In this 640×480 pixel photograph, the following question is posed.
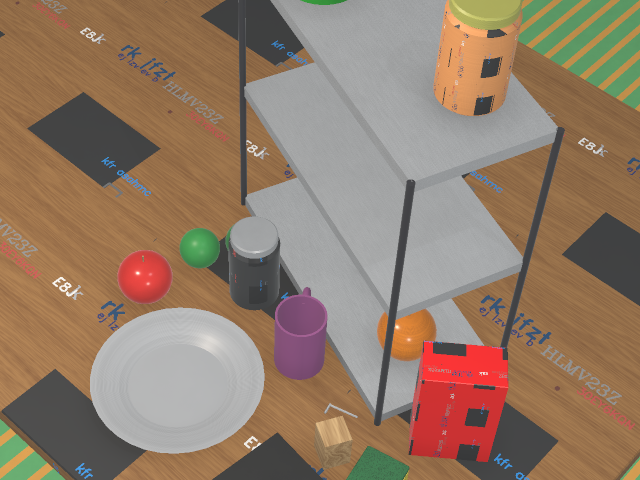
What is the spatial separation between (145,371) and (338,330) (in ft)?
0.862

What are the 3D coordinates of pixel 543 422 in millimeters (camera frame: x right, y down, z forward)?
(290, 237, 1643)

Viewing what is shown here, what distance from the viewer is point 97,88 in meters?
2.008

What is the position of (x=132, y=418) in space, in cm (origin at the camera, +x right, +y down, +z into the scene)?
(-23.9, 22.8, 161.2)

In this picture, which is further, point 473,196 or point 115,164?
point 115,164

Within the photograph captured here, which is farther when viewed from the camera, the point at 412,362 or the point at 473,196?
the point at 412,362

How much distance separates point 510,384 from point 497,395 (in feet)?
0.657

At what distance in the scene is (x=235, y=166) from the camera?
191.2cm

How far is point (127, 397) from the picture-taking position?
64.43 inches

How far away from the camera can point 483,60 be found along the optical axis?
1276 mm

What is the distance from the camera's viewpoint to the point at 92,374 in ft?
5.376

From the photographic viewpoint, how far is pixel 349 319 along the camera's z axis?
1.716 metres

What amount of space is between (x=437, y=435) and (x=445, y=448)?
32mm

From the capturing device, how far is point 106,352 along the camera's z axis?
1664mm

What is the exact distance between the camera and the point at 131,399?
1636 mm

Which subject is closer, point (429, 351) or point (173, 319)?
point (429, 351)

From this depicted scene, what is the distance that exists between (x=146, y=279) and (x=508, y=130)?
0.585 m
